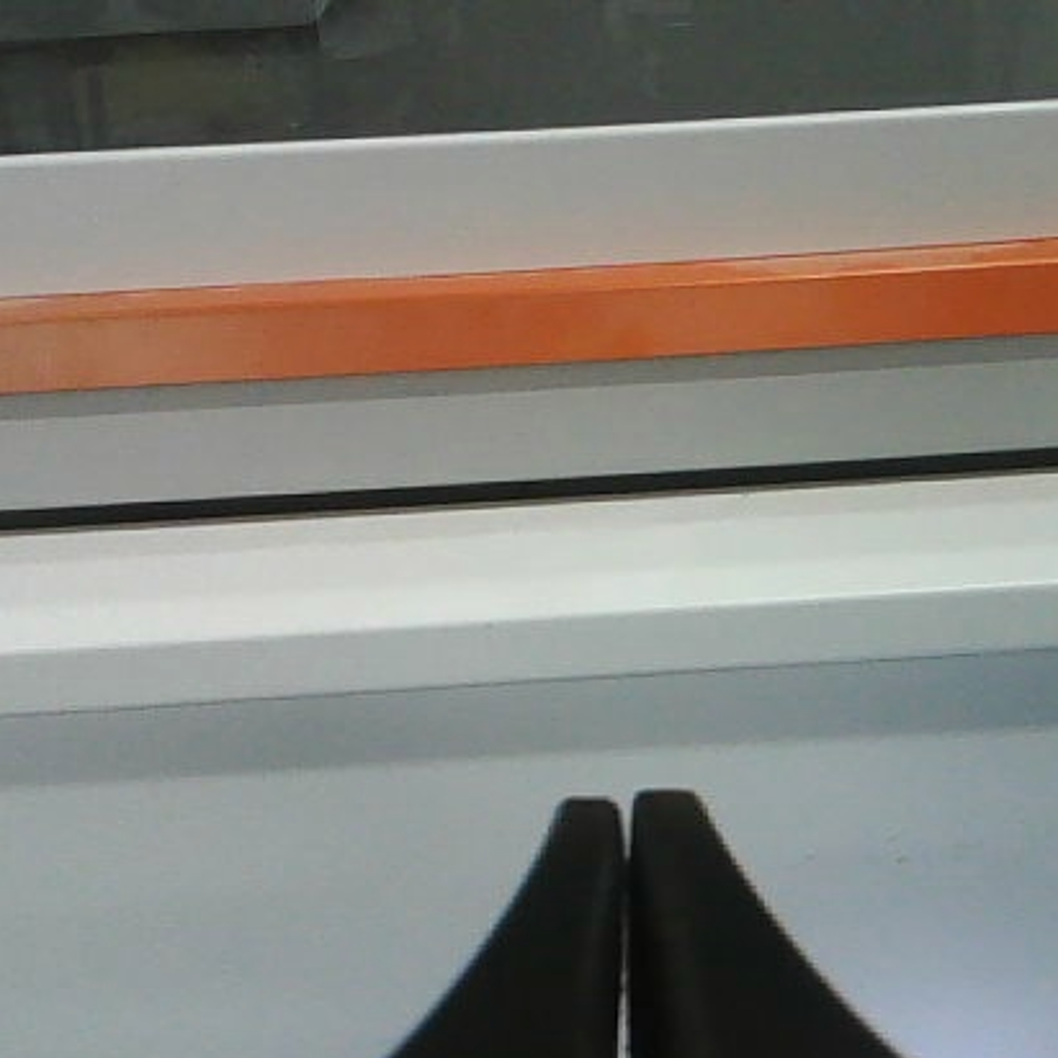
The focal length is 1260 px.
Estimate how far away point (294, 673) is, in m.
0.342
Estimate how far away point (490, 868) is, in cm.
37.7
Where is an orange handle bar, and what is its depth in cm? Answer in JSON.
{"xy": [655, 310], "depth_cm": 34.2}
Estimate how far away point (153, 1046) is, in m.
0.411
